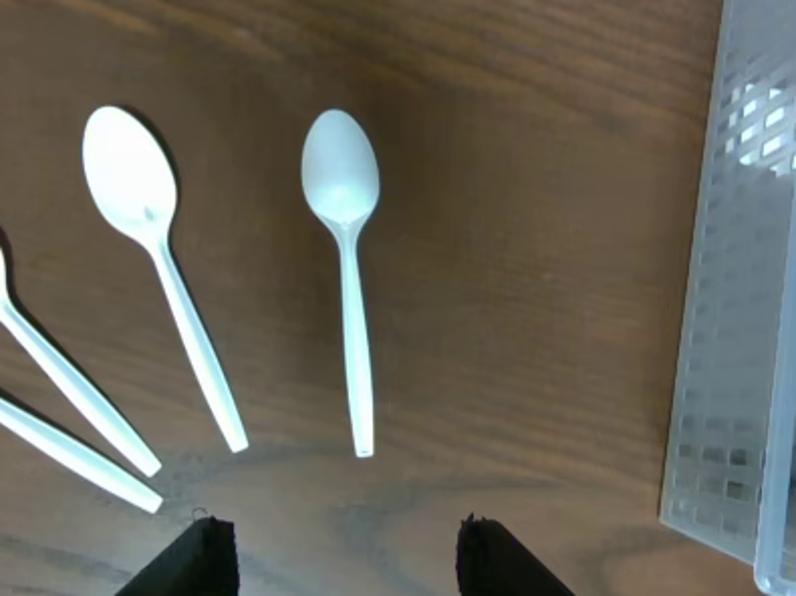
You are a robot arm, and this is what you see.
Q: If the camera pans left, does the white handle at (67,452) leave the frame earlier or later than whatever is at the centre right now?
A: Later
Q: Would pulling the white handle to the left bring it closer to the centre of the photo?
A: No
